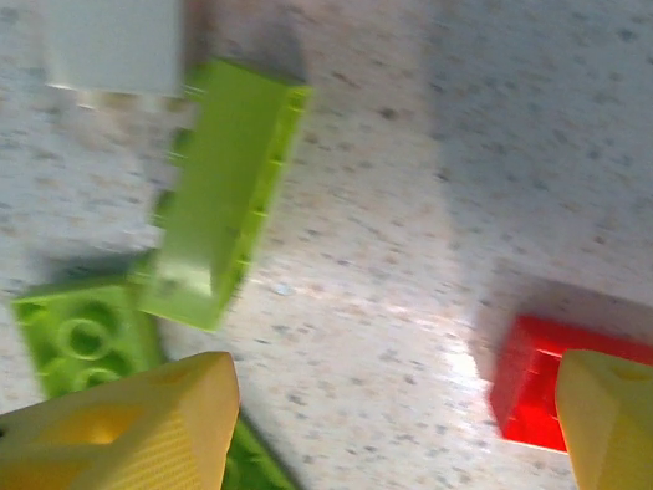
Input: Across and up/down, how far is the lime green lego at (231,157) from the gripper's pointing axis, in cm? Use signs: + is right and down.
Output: (-3.7, -3.2)
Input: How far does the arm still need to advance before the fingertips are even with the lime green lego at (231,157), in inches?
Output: 1.3
